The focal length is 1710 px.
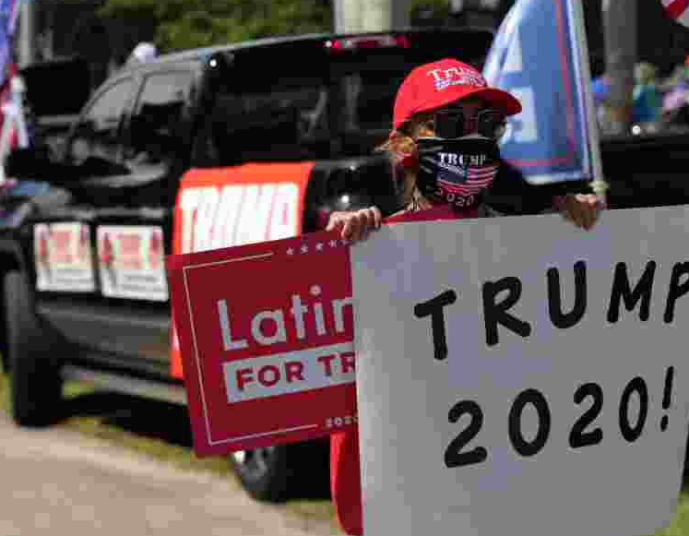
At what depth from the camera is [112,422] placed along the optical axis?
10.3 meters

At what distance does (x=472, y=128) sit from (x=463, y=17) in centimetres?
7006

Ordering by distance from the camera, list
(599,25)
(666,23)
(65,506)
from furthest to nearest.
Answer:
1. (666,23)
2. (599,25)
3. (65,506)

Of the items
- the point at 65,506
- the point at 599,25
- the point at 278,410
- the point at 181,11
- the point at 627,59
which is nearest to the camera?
the point at 278,410

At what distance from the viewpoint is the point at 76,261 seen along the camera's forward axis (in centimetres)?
935

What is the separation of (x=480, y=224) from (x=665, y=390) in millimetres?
647

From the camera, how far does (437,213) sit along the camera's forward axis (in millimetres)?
3627

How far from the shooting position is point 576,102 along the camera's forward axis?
6734 millimetres

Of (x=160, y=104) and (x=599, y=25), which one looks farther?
(x=599, y=25)

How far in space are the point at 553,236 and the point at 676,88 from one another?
2492cm

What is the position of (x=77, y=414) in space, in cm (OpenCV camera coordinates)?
(-165, 90, 1055)

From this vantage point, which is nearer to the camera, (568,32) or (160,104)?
(568,32)

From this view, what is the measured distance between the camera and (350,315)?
359cm

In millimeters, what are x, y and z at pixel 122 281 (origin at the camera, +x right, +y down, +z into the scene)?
(-1135, 71, 8760)

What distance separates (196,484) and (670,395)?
189 inches

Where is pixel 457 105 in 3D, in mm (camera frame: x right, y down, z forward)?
(237, -339, 3572)

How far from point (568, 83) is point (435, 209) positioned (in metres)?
3.19

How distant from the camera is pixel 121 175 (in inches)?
347

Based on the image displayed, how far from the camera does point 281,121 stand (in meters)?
8.32

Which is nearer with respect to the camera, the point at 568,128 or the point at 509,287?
the point at 509,287

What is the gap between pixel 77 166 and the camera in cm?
920

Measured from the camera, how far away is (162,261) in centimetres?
834

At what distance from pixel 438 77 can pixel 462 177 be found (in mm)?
220
